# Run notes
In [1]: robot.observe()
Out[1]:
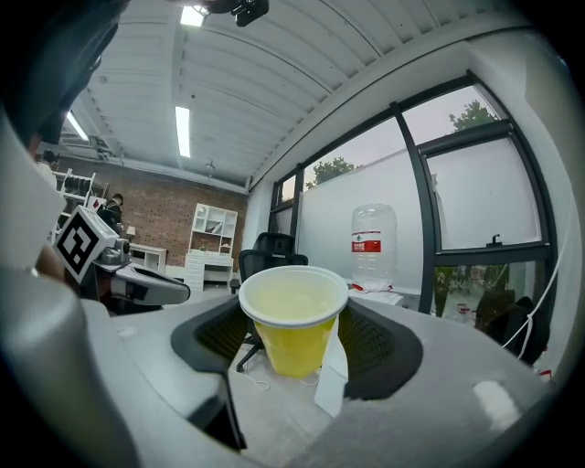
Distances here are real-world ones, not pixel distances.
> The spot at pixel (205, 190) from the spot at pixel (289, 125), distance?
It's about 2.50 m.
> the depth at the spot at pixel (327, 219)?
Approximately 1.62 m.
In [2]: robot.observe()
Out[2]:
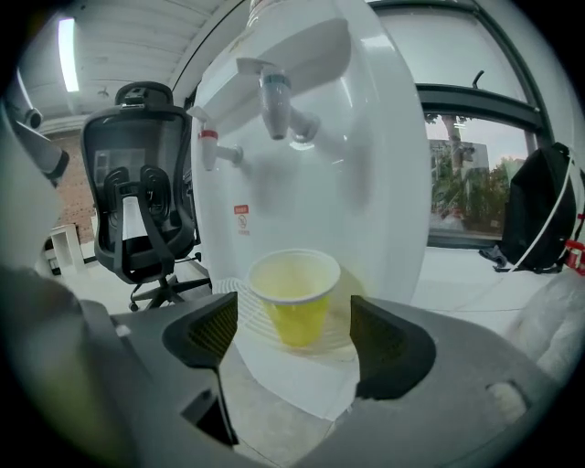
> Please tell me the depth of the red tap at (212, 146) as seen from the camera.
The red tap at (212, 146) sits about 0.13 m away.
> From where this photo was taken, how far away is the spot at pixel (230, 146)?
Depth: 0.17 m.
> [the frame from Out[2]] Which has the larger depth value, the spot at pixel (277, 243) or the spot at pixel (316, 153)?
That's the spot at pixel (277, 243).
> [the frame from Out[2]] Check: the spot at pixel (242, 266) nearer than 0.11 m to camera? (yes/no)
No
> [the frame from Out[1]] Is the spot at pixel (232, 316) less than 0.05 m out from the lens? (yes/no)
No
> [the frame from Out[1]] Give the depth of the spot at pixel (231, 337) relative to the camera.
Somewhere near 0.06 m.
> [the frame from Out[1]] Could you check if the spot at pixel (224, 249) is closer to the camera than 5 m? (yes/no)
Yes
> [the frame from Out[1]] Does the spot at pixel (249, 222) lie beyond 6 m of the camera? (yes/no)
No
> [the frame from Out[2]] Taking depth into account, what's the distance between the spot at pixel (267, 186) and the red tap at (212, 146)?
Roughly 0.08 m in a straight line.
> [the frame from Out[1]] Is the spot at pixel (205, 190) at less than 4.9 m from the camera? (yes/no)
Yes
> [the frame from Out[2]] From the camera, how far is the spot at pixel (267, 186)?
Looks like 0.15 m.
